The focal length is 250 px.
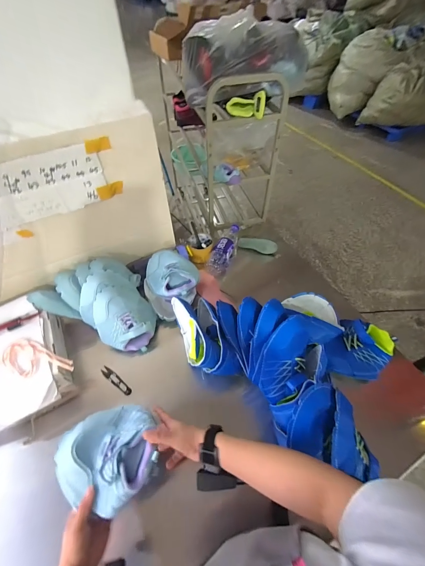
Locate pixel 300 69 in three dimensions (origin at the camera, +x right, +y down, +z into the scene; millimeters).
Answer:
(298, -721, 856)

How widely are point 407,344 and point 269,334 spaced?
146.4 cm

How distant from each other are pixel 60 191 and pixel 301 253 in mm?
1746

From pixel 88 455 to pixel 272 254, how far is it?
74.7cm

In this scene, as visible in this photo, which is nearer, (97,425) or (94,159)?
(97,425)

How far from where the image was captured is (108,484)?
414 millimetres

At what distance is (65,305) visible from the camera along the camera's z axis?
2.204ft

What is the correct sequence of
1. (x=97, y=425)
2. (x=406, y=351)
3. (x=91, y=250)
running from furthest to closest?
(x=406, y=351), (x=91, y=250), (x=97, y=425)

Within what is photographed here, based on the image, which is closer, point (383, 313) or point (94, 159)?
point (94, 159)

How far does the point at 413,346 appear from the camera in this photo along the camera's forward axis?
1.502 metres

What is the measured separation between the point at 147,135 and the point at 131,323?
0.460m

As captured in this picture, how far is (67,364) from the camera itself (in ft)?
1.943

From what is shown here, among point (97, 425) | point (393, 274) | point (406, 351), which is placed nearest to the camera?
point (97, 425)

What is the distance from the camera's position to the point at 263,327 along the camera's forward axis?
0.566 m

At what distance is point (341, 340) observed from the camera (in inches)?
25.80

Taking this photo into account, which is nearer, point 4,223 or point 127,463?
point 127,463

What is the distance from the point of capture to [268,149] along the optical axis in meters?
1.192

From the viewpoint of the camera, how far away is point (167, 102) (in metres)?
1.799

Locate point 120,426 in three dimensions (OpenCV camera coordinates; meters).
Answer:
(-0.179, 0.278, 0.492)

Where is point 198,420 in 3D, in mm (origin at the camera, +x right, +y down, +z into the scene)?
(-43, 438, 804)

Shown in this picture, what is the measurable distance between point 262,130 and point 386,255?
4.780ft

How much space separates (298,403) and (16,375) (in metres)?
0.596

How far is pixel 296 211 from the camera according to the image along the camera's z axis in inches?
92.01
